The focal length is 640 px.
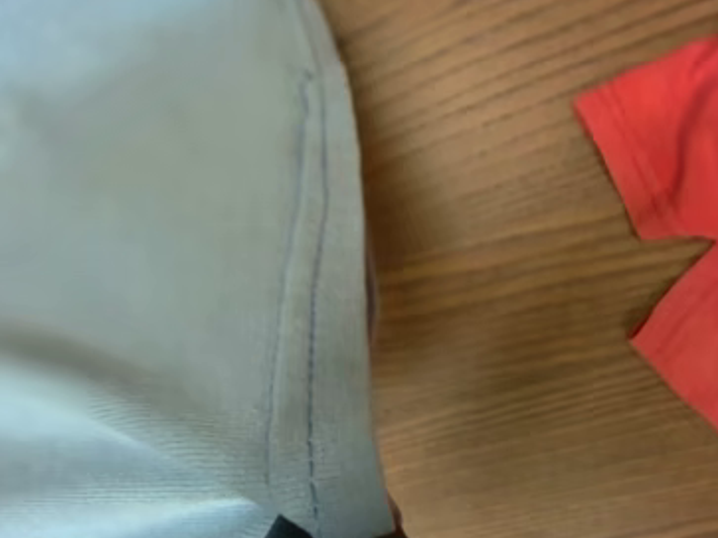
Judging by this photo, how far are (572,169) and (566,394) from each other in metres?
0.11

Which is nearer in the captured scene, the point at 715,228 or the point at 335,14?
the point at 715,228

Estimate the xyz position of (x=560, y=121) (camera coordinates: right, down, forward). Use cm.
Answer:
(9.6, -7.0, 31.2)

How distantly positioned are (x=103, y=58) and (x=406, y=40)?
6.06 inches

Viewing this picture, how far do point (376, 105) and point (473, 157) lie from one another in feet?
0.18

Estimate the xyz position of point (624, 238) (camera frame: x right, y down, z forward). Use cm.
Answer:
(12.6, -1.4, 31.2)

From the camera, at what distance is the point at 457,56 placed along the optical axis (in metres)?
0.32

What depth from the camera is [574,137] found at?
312 millimetres

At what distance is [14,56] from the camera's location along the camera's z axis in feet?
1.10

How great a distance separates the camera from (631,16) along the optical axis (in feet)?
0.99

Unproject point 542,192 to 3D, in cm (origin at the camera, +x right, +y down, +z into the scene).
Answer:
(8.9, -3.7, 31.7)

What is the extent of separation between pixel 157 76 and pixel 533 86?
0.18 meters

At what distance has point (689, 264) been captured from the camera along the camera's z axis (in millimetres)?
308

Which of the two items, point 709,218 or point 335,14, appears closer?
point 709,218

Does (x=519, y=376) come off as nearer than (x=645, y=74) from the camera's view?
No

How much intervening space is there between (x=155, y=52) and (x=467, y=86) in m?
0.16

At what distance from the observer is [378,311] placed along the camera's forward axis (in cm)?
33.6

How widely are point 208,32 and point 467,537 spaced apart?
0.948 feet

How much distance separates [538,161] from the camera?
1.035ft

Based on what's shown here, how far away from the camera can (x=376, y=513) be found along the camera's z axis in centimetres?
8.2

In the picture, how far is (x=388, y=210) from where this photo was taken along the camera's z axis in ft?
1.08
